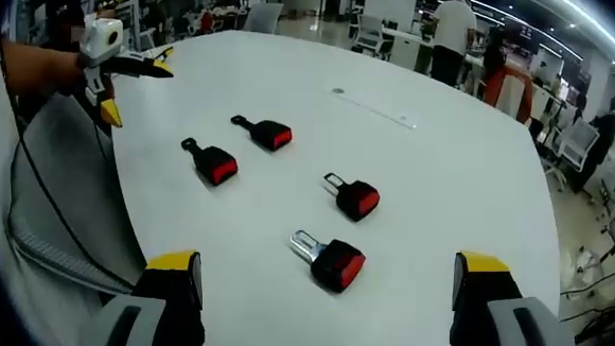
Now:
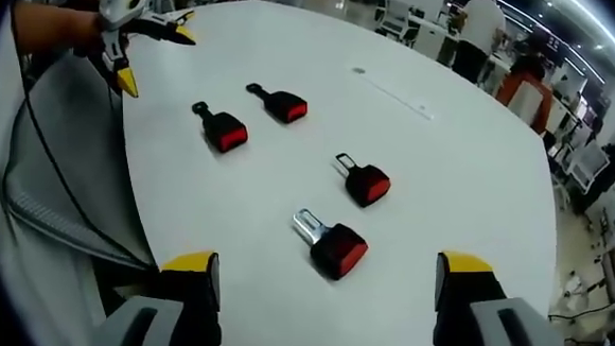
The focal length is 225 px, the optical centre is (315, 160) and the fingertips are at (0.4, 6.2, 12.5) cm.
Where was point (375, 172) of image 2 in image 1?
[363, 186]
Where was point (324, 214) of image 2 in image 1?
[320, 233]
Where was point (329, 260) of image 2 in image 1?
[329, 274]
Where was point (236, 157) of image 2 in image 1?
[229, 189]
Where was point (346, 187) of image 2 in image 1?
[337, 204]
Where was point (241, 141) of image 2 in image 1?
[232, 173]
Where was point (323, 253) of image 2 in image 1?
[323, 268]
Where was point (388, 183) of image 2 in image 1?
[377, 195]
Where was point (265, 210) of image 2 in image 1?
[262, 235]
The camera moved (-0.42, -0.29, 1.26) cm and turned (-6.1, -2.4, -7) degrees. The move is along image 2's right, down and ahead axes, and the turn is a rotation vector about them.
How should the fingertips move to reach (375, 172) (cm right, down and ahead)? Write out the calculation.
In image 1: (363, 186)
Lens distortion: small
With the camera's turn undone = (363, 186) rotated by (6.1, 2.4, 7) degrees = (370, 168)
Parallax in x = 370 − 375 = -5 px, too small to triangulate
Depth ≈ 31.8 cm
Right of the camera ≈ 8.8 cm
Down from the camera ≈ 1.8 cm
From the fingertips = (right, down, depth) − fingertips = (8.8, 1.8, 31.8) − (0.4, 6.2, 12.5) = (8.4, -4.4, 19.3) cm
If I closed now, would that point be between the fingertips? no
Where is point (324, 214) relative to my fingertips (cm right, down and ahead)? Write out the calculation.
In image 1: (320, 233)
Lens distortion: small
With the camera's turn undone = (320, 233) rotated by (6.1, 2.4, 7) degrees = (322, 208)
Parallax in y = 208 − 214 = -6 px, too small to triangulate
Depth ≈ 29.2 cm
Right of the camera ≈ 1.3 cm
Down from the camera ≈ 7.2 cm
From the fingertips = (right, down, depth) − fingertips = (1.3, 7.2, 29.2) − (0.4, 6.2, 12.5) = (0.9, 1.0, 16.7) cm
If I closed now, would that point be between the fingertips? no
